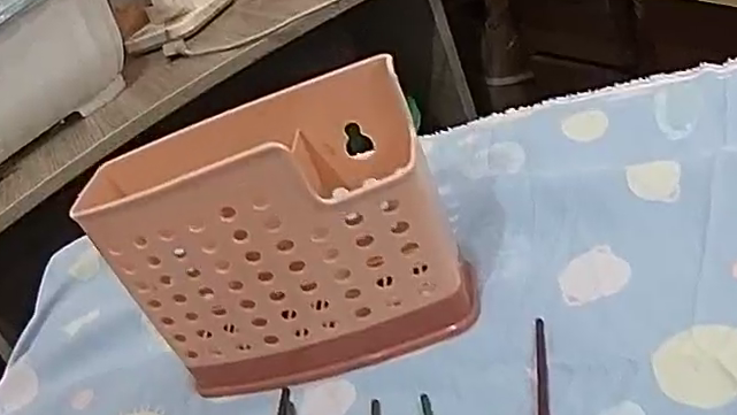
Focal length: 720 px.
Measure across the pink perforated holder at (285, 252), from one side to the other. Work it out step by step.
Physical size: about 16.1 cm
Edges: (222, 113), (321, 376)
Size in the image = sqrt((321 - 222)^2 + (376 - 113)^2) = 281 px
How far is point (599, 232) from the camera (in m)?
0.43
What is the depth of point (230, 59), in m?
0.77
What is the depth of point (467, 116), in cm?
109.8
